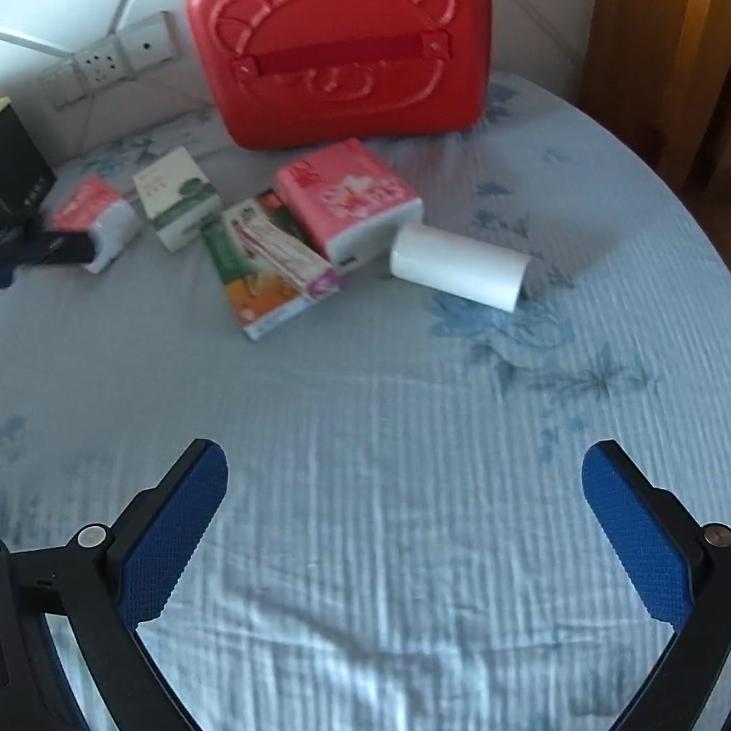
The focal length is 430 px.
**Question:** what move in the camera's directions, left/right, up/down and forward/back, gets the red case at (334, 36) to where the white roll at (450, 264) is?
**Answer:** 9.7 centimeters right, 21.4 centimeters down and 1.4 centimeters back

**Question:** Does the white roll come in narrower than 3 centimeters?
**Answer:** No

